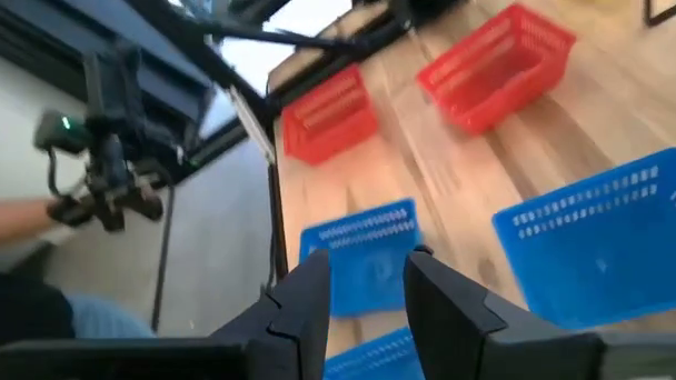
Q1. I need the approach-axis distance from the fingertips to the gripped blue basket near x=590, y=237. (Unit: m)
A1. About 0.208 meters.

Q2. For the next grasp on the gripped blue basket near x=590, y=237, shift left or shift right?
A2. Right.

